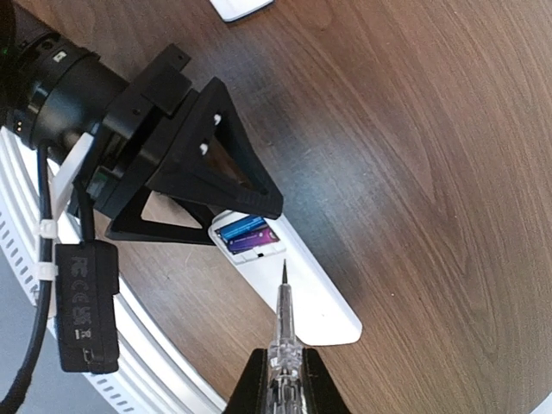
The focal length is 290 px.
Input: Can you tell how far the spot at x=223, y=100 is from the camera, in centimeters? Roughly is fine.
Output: Estimated at 14 cm.
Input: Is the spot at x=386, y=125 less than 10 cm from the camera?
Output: No
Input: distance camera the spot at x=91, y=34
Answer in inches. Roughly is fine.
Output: Looks like 8 in.
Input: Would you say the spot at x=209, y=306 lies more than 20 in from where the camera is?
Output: No
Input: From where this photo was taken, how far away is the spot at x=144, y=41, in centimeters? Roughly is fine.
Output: Depth: 21 cm.
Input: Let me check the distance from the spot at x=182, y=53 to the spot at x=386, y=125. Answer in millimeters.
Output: Estimated: 173 mm.
